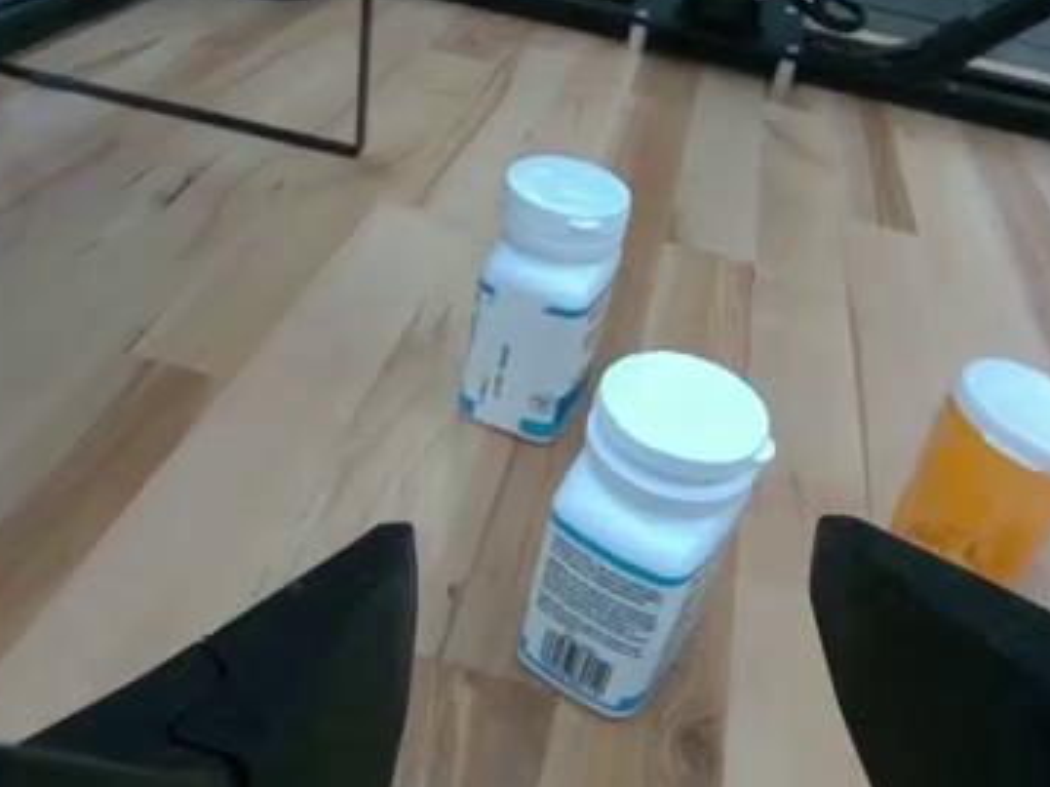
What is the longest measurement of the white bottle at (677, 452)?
90 mm
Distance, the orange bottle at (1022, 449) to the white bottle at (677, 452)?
111 mm
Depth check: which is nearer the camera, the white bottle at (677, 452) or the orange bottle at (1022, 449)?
the white bottle
